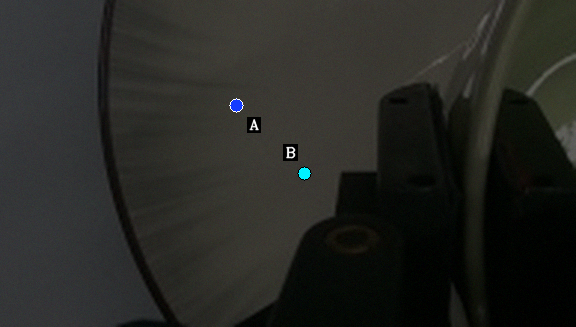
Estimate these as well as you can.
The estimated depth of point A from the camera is 0.15m.
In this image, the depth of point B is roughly 0.15m.
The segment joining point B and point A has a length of 0.02m.
